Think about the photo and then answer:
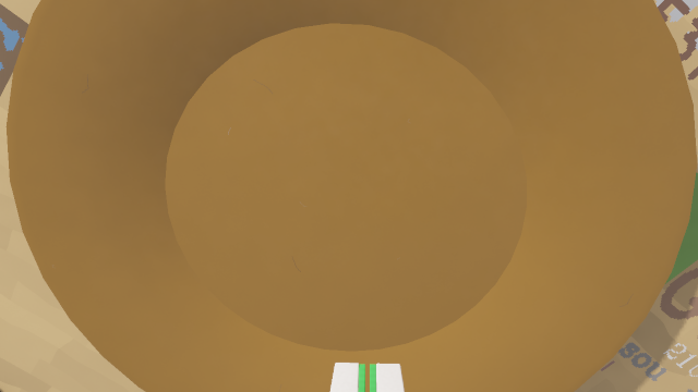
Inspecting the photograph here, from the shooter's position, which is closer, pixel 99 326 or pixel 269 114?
pixel 269 114

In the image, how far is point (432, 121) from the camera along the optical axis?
0.540 feet

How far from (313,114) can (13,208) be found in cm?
11.5

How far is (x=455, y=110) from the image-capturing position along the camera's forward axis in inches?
6.41

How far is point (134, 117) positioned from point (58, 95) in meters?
0.022

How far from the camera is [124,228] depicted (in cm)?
18.1

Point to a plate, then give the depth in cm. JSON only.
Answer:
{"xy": [352, 185], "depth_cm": 17.5}

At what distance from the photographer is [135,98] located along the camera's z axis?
6.38 inches

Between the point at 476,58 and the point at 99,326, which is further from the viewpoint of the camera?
the point at 99,326

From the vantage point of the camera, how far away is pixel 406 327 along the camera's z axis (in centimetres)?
19.8

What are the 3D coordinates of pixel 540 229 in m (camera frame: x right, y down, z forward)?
(0.063, 0.011, 0.176)

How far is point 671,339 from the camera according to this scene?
0.651 feet

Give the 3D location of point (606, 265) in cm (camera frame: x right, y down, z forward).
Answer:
(8.3, 2.2, 17.3)

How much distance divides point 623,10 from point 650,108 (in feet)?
0.095

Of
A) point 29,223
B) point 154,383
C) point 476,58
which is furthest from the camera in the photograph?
point 154,383

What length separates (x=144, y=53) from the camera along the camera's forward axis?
155 millimetres

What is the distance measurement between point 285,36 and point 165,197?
0.069 metres

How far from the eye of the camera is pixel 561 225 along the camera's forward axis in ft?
0.566
